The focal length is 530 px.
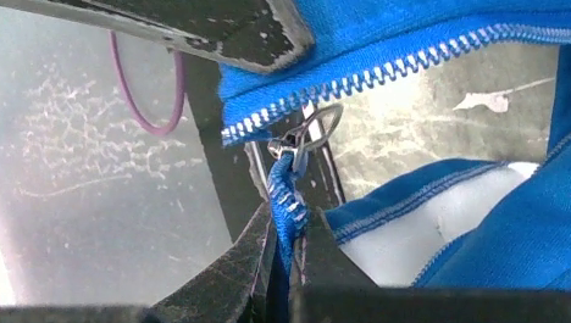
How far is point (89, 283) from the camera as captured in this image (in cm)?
59.7

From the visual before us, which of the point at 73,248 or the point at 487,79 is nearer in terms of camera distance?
the point at 487,79

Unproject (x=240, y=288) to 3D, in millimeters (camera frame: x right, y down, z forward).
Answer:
(-7, 20, 85)

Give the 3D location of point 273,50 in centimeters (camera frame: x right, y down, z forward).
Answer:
(-0.2, -2.3, 11.1)

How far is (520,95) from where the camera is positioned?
1.072 feet

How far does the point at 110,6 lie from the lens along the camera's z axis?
0.11m

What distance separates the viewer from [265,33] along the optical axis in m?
0.11

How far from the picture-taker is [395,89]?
37.2 cm

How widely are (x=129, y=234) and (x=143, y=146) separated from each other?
9.7 centimetres

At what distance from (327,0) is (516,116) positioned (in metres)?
0.26

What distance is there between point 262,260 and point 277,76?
1.62 inches

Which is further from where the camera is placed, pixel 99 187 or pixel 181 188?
pixel 99 187

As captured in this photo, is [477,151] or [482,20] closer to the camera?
[482,20]

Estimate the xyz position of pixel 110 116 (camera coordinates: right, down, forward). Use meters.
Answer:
(-0.173, -0.045, 0.534)

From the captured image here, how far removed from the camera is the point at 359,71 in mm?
113

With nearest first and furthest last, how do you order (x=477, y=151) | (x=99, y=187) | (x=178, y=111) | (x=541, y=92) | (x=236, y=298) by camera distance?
(x=236, y=298) < (x=541, y=92) < (x=477, y=151) < (x=178, y=111) < (x=99, y=187)

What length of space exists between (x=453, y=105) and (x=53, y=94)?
430mm

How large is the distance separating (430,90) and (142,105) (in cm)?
27.8

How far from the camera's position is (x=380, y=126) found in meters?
0.38

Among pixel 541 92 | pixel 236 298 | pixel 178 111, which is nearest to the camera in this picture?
pixel 236 298

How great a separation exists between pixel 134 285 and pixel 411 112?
34.7 cm

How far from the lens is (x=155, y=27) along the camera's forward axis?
11.3 centimetres

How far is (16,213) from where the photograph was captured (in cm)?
65.5
